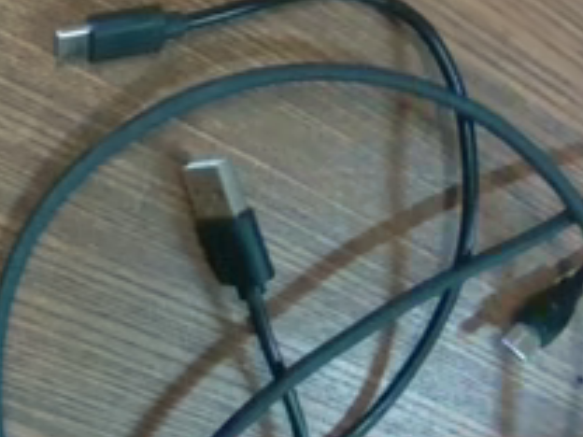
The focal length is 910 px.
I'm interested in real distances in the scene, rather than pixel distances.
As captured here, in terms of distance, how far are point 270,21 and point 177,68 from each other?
0.025 meters

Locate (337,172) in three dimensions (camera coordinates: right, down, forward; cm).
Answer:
(1.0, -1.1, 22.4)

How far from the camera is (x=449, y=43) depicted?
0.237m

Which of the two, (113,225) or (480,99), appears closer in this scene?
(113,225)

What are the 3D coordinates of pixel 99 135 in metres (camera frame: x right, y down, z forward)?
(-0.040, -0.018, 0.190)

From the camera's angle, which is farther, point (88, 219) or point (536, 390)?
point (536, 390)

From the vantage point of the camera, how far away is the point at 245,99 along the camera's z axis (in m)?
0.208

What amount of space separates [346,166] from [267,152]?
22 mm

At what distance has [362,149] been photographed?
22.7cm

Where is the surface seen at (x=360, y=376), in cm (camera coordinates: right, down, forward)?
(1.6, 3.9, 23.6)

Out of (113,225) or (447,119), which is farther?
(447,119)

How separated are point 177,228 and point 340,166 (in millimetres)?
44

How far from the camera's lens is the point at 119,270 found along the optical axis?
197mm

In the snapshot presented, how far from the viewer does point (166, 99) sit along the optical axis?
196 mm

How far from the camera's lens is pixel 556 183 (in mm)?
254

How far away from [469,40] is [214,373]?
4.05 inches

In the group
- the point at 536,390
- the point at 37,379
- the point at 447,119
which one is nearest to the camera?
the point at 37,379

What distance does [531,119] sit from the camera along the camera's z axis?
254mm

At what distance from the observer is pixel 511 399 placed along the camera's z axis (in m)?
0.264

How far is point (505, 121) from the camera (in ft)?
0.792

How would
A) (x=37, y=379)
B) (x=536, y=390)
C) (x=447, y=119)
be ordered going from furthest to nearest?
1. (x=536, y=390)
2. (x=447, y=119)
3. (x=37, y=379)

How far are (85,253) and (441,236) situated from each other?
0.095 m
